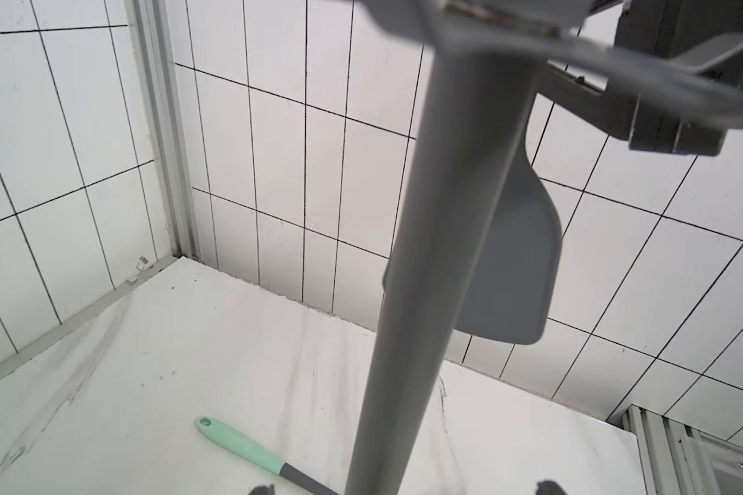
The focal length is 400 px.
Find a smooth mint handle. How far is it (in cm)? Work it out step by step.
Position in the image: (221, 432)
Edges: (196, 420), (282, 466)
Span in pixels = sqrt((282 - 196)^2 + (466 - 420)^2) = 98 px
True span: about 10.3 cm
Distance = focal length * true span / span in pixels = 400 * 10.3 / 98 = 42.0 cm
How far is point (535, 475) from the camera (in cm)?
44.0
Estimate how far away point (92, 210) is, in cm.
52.3
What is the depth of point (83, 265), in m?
0.53
